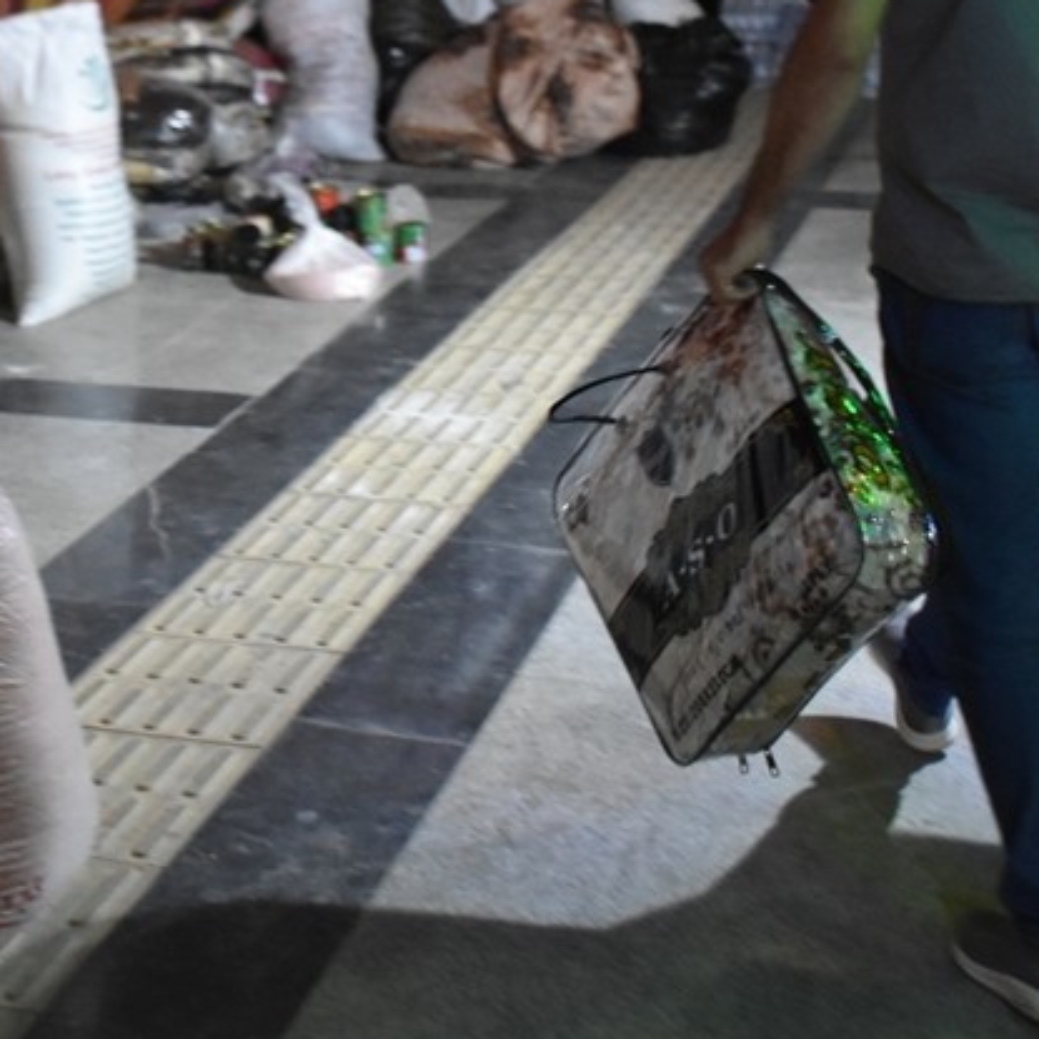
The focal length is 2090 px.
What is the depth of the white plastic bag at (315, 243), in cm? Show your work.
Edges: (262, 273), (387, 272)
Physical size ≈ 30.4 cm
Size in the image = √((387 − 262)² + (273 − 272)²) = 125 px
Distance = focal length × physical size / size in the image = 2090 × 30.4 / 125 = 508.3 cm
